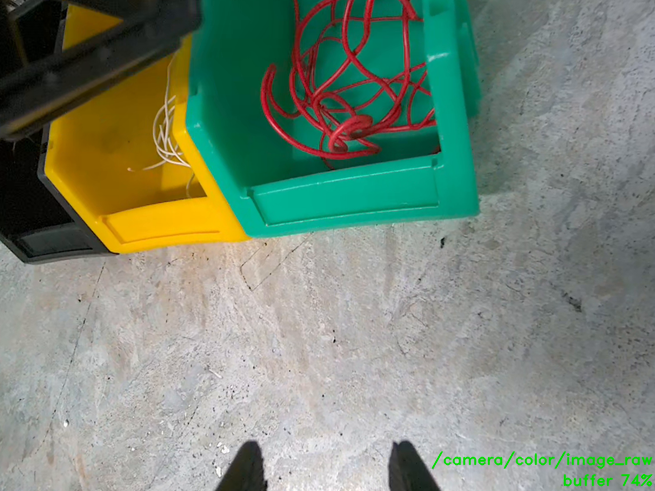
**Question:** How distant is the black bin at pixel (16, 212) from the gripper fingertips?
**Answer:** 335 mm

